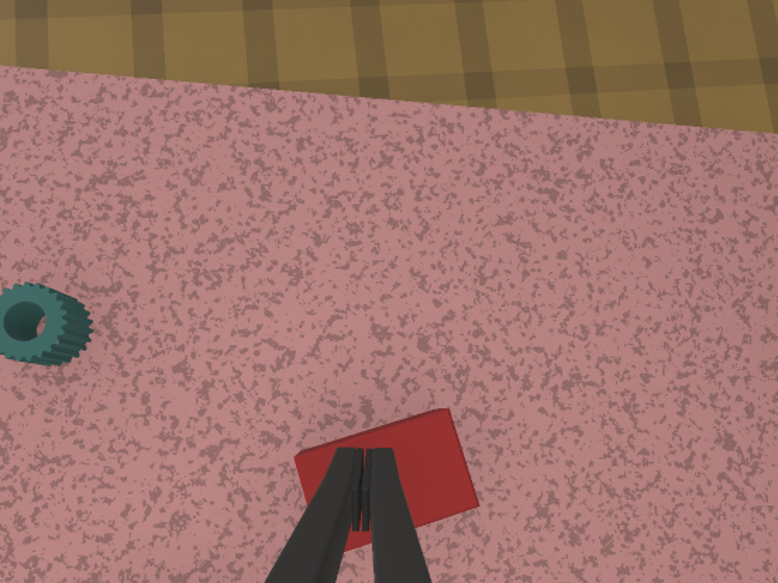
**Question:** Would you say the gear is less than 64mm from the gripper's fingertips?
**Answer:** nope

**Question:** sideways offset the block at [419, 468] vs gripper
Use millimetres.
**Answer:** right by 17mm

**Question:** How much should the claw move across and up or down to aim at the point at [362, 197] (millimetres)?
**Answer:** left by 5mm, up by 75mm

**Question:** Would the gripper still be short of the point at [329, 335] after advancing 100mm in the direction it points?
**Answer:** nope

